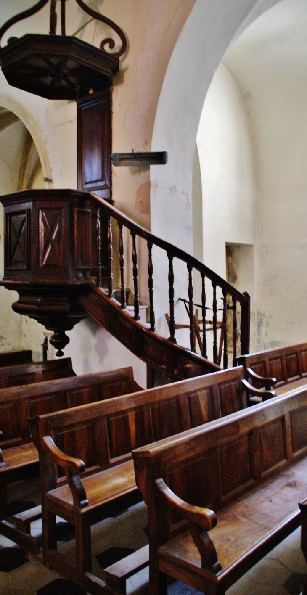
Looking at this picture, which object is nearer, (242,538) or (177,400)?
(242,538)

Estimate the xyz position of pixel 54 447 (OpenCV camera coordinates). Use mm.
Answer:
(-502, 761, 2443)

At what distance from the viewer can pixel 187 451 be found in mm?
2137

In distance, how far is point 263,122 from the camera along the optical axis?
28.5 feet

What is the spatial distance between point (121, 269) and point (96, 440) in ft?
6.17

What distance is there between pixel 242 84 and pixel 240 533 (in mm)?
8139

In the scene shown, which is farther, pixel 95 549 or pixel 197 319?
pixel 197 319

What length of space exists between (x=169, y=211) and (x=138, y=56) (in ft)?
5.50

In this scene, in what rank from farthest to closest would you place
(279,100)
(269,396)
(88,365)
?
(279,100) → (88,365) → (269,396)

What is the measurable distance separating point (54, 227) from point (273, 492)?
9.57 ft

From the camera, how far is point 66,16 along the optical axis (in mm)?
5770

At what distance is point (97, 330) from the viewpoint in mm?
5289

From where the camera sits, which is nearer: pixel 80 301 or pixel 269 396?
pixel 269 396

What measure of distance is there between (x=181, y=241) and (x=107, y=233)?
0.99 metres

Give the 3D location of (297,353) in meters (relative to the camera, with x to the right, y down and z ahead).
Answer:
(1.49, 0.58, 4.96)

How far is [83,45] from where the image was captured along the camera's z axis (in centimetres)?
458

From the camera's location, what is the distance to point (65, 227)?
14.2 feet

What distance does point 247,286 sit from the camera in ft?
29.4

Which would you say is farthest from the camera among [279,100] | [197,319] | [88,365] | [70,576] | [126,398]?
[279,100]

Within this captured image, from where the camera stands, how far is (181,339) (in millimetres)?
5824

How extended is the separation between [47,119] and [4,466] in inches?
183

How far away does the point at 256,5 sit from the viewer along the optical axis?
17.9 ft

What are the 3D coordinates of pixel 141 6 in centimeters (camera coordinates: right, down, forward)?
(-13, -311, 516)
